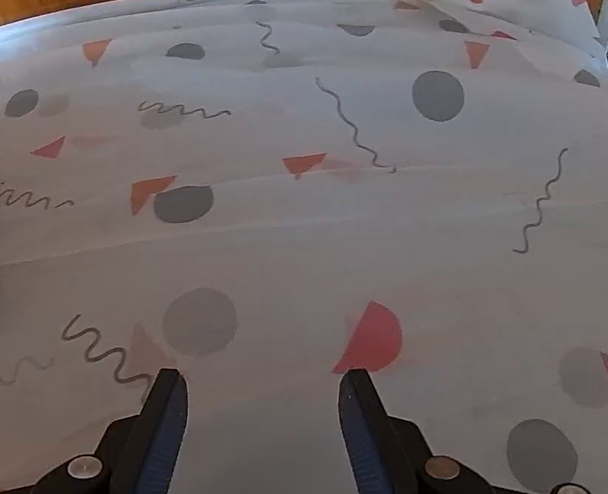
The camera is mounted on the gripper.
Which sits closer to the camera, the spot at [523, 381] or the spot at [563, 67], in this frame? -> The spot at [523, 381].
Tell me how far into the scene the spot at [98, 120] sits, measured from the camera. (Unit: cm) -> Depth: 28.0cm.
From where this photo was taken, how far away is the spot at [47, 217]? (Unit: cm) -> Somewhere near 21.6cm.
